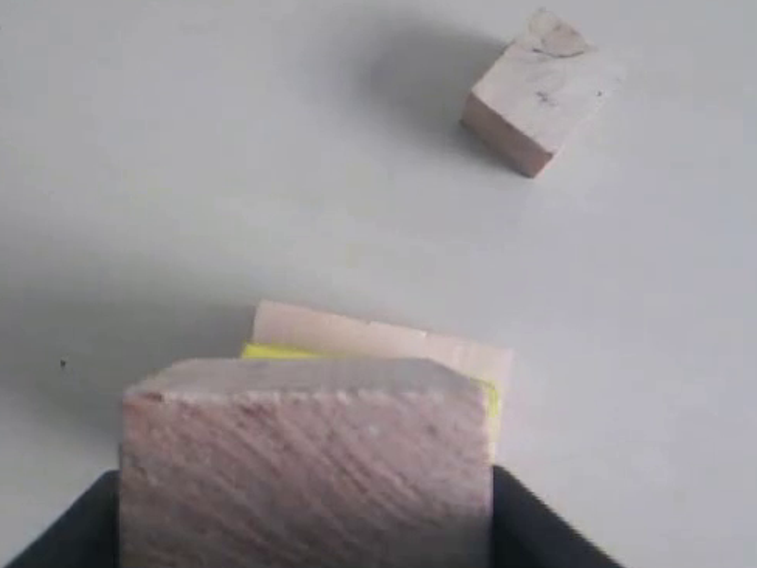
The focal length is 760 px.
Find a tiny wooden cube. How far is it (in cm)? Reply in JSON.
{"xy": [549, 79], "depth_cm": 27.6}
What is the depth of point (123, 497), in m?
0.094
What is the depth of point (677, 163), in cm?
30.7
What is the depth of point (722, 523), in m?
0.296
